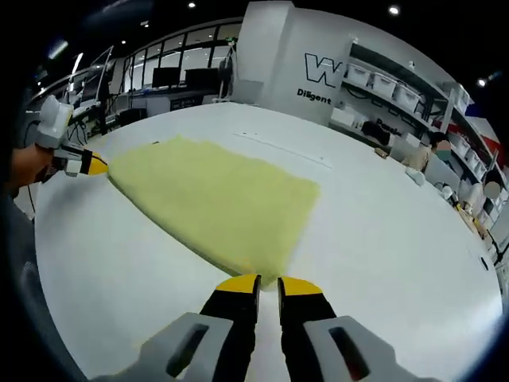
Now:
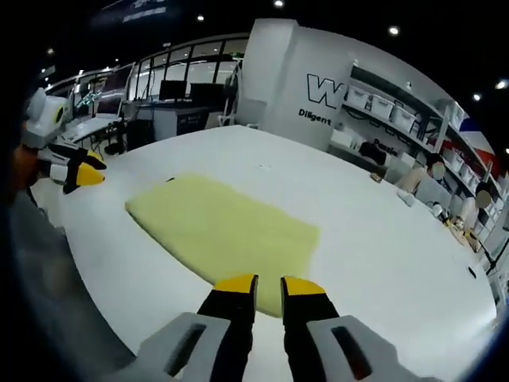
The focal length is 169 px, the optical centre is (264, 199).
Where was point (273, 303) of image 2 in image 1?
hidden
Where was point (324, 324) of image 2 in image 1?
on the gripper
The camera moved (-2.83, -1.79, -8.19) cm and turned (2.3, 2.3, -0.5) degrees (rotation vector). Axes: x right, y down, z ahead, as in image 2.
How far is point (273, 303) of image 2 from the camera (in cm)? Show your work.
Match in image 1: hidden, so can't triangulate
Depth by eye ≈ 17.9 cm
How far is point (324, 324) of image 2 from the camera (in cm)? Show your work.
Match in image 1: it moves with the camera, so can't triangulate
Depth by eye ≈ 5.3 cm
